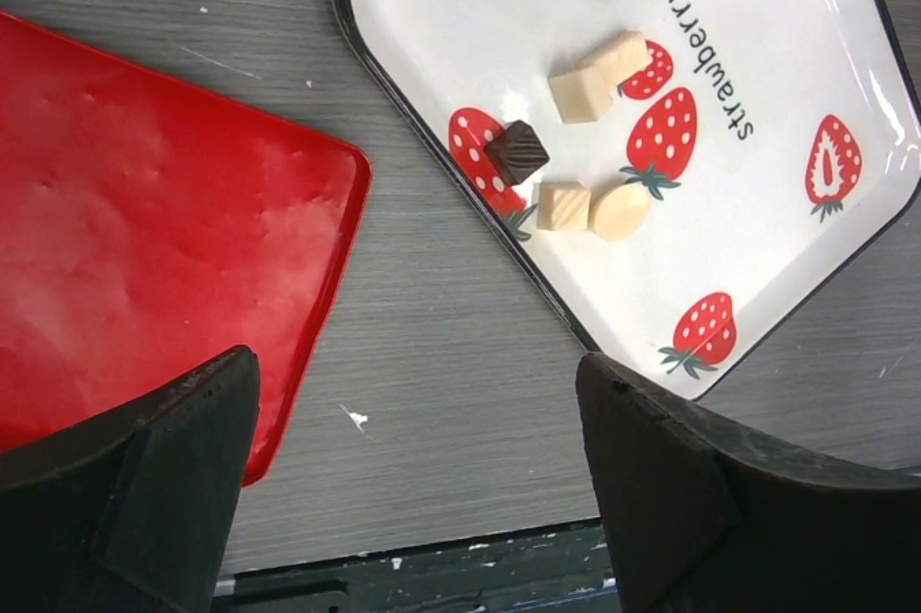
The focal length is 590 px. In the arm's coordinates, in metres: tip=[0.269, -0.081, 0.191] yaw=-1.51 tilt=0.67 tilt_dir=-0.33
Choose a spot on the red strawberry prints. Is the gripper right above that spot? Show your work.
Red strawberry prints: pixel (663, 132)
Spot straight below the gripper: (324, 240)
Error right in the picture ≈ 0.201 m
Error up in the picture ≈ 0.055 m
Picture right, in the arm's axes = (cos(yaw), sin(yaw)) = (cos(-1.51), sin(-1.51)) = (0.061, -0.998)
Picture up, in the arm's axes = (-sin(yaw), cos(yaw)) = (0.998, 0.061)
Move = error right × picture right + error up × picture up = 0.201 × (0.061, -0.998) + 0.055 × (0.998, 0.061) = (0.067, -0.197) m
Target = tip + move = (0.269, -0.081) + (0.067, -0.197) = (0.336, -0.278) m
Distance to move = √(0.067² + (-0.197)²) = 0.208 m
Lined up (within 0.02 m)? 0.208 ≥ 0.02, so no
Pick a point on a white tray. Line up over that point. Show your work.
White tray: pixel (790, 37)
Spot straight below the gripper: (324, 240)
Error right in the picture ≈ 0.282 m
Error up in the picture ≈ 0.110 m
Picture right, in the arm's axes = (cos(yaw), sin(yaw)) = (cos(-1.51), sin(-1.51)) = (0.061, -0.998)
Picture up, in the arm's axes = (-sin(yaw), cos(yaw)) = (0.998, 0.061)
Move = error right × picture right + error up × picture up = 0.282 × (0.061, -0.998) + 0.110 × (0.998, 0.061) = (0.127, -0.275) m
Target = tip + move = (0.269, -0.081) + (0.127, -0.275) = (0.396, -0.356) m
Distance to move = √(0.127² + (-0.275)²) = 0.303 m
Already lined up (within 0.02 m)? 0.303 ≥ 0.02, so no
